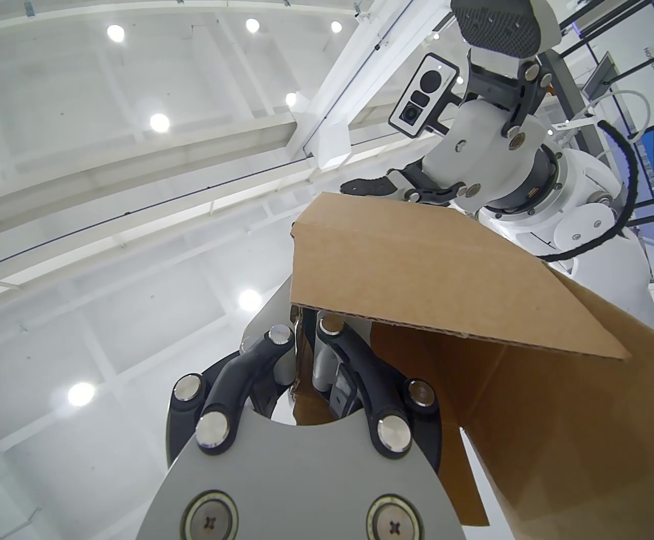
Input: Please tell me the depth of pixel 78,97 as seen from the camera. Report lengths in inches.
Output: Around 108.4 in.
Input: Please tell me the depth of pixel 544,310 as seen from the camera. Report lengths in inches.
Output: Around 2.5 in.
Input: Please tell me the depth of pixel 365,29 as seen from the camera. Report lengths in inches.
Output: Around 104.6 in.
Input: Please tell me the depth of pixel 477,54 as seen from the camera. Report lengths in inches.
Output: Around 5.2 in.
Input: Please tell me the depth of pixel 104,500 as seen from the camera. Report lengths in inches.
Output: Around 104.1 in.
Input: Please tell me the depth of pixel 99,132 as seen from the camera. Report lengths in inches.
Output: Around 110.5 in.
